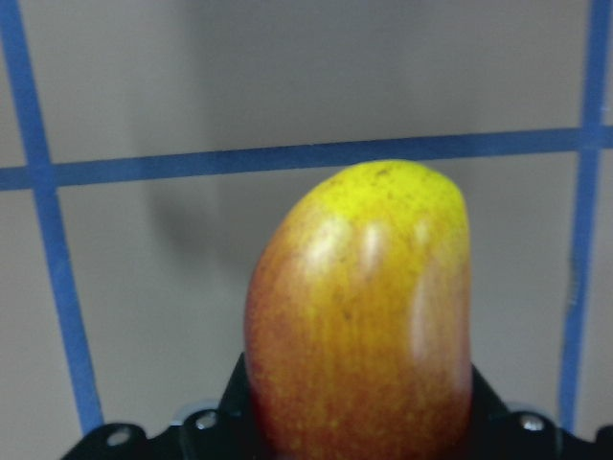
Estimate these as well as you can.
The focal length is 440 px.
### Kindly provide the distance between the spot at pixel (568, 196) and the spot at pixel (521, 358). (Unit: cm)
Just about 9.0 centimetres.

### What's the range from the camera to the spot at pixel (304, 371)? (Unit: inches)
The depth is 4.7 inches.

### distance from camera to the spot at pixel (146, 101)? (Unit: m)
Depth: 0.209 metres.

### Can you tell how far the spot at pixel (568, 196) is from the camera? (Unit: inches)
Depth: 8.8 inches.

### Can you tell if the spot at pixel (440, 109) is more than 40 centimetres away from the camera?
no

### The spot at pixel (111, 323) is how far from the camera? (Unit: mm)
227 millimetres.

